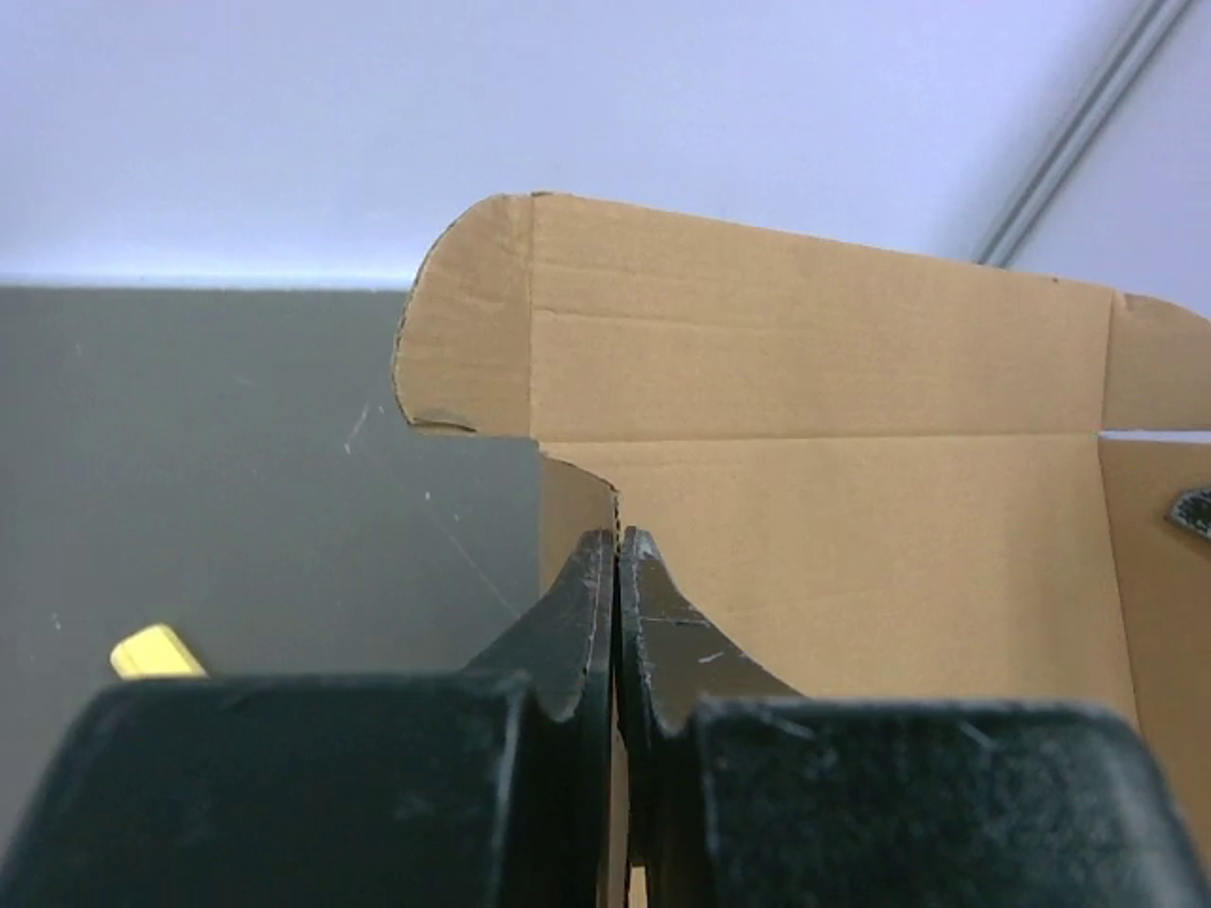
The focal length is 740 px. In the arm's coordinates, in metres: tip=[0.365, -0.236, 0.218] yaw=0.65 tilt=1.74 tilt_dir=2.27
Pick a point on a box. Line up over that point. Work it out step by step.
Box: at (859, 453)
Where the gripper would land: (477, 904)
Offset right in the image ~ 0.083 m
Offset up in the image ~ 0.080 m
Image right, in the arm's axes = (cos(yaw), sin(yaw)) = (cos(0.65), sin(0.65)) = (0.796, 0.605)
Image up, in the arm's axes = (-sin(yaw), cos(yaw)) = (-0.605, 0.796)
Move = offset right * image right + offset up * image up = 0.083 * (0.796, 0.605) + 0.080 * (-0.605, 0.796) = (0.018, 0.114) m
New position = tip + move = (0.365, -0.236) + (0.018, 0.114) = (0.383, -0.122) m
Length of the move = sqrt(0.018**2 + 0.114**2) = 0.115 m
Lined up to begin with (within 0.02 m)? 0.115 >= 0.02, so no
